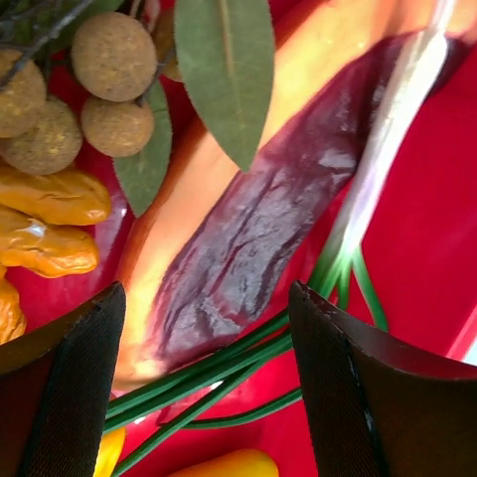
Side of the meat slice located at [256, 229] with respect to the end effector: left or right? right
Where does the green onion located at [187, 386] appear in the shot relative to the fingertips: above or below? below
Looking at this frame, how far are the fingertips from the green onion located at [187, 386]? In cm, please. 7.5
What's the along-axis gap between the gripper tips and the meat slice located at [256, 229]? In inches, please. 1.6
